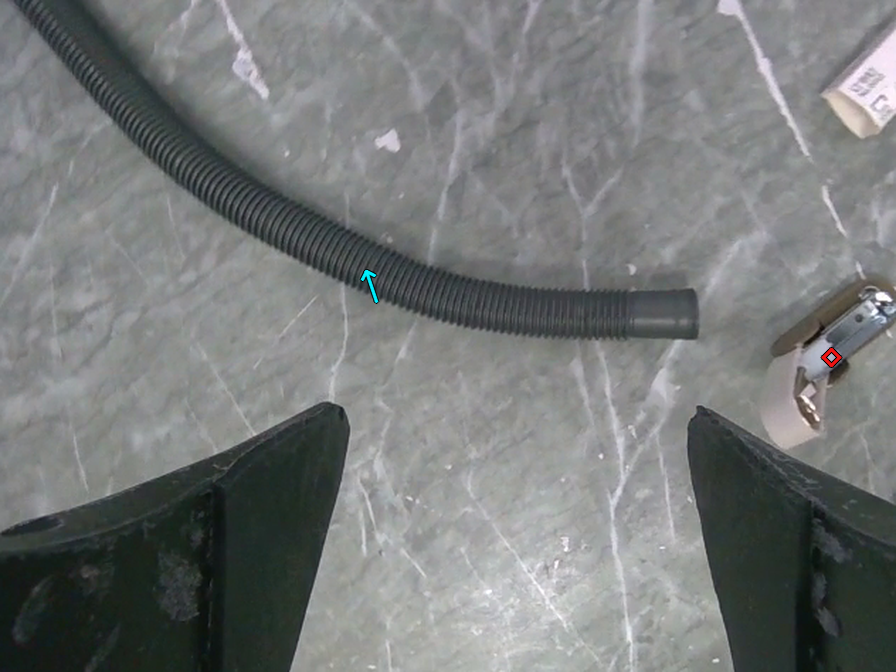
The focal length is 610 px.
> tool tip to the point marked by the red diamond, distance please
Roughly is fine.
The Euclidean distance from the gripper fingertips to the point marked by the red diamond is 8 in.
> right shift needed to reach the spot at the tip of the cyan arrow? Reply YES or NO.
NO
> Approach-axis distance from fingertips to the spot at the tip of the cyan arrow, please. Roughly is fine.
The spot at the tip of the cyan arrow lies ahead of the gripper tips, along the gripper axis, by 5 in.
